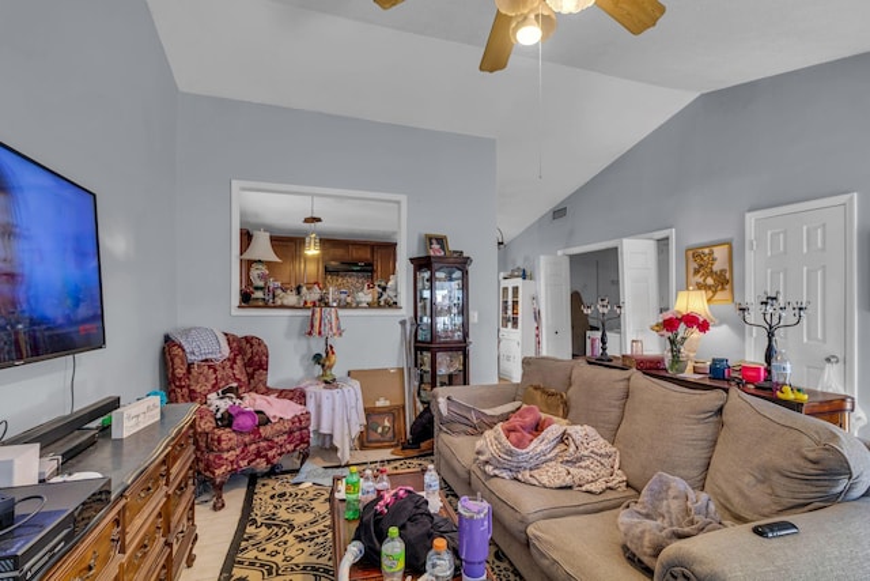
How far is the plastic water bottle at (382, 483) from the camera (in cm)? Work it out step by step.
Opposite edges: (381, 467), (383, 494)
Real span ≈ 13.0 cm
Span in pixels = √((383 − 381)² + (494 − 467)²) = 27 px
Focal length ≈ 420 px
Distance from the camera = focal length × real span ÷ span in pixels = 420 × 13.0 ÷ 27 = 202.2 cm
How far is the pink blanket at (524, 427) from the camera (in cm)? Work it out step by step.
Opposite edges: (513, 446), (549, 415)
Real span ≈ 26.5 cm
Span in pixels = √((549 − 513)² + (446 − 415)²) = 48 px
Distance from the camera = focal length × real span ÷ span in pixels = 420 × 26.5 ÷ 48 = 231.9 cm
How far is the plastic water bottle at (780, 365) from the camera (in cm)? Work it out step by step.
Opposite edges: (779, 349), (779, 386)
Real span ≈ 18.5 cm
Span in pixels = 386 − 349 = 37 px
Distance from the camera = focal length × real span ÷ span in pixels = 420 × 18.5 ÷ 37 = 210.0 cm
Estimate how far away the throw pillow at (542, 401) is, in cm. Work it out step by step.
Opposite edges: (522, 393), (567, 407)
Real span ≈ 29.2 cm
Span in pixels = √((567 − 522)² + (407 − 393)²) = 47 px
Distance from the camera = focal length × real span ÷ span in pixels = 420 × 29.2 ÷ 47 = 260.9 cm
